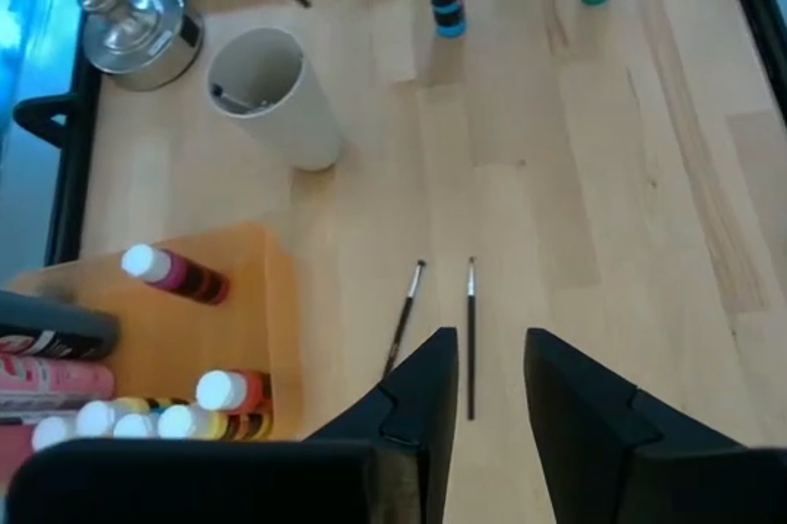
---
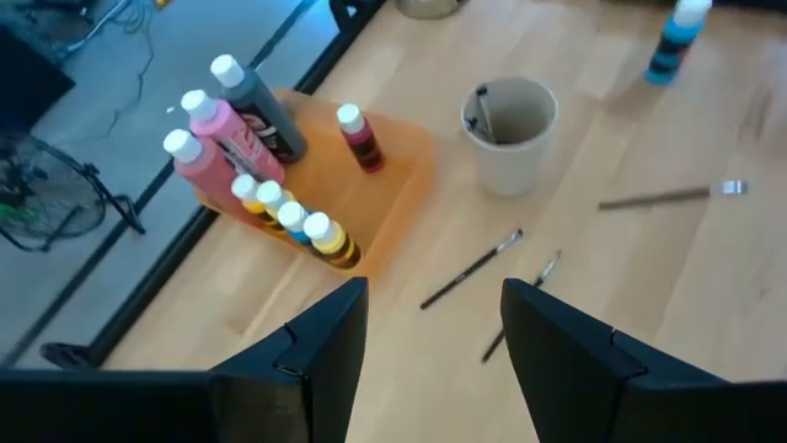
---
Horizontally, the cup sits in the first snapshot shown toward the left.
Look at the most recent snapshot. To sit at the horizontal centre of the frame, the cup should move left.
